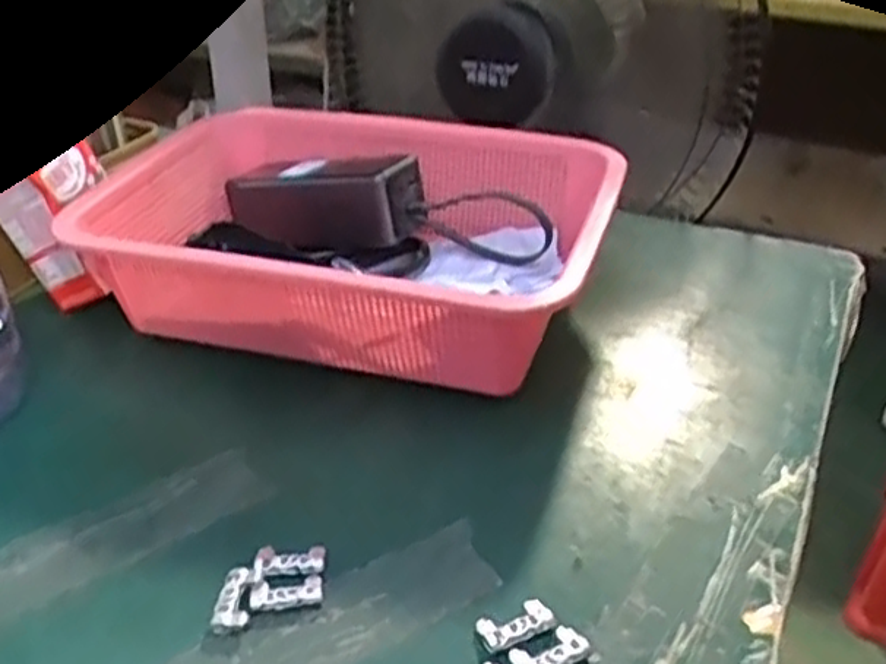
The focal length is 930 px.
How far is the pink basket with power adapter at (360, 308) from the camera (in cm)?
58.7
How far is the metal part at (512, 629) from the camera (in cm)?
37.9
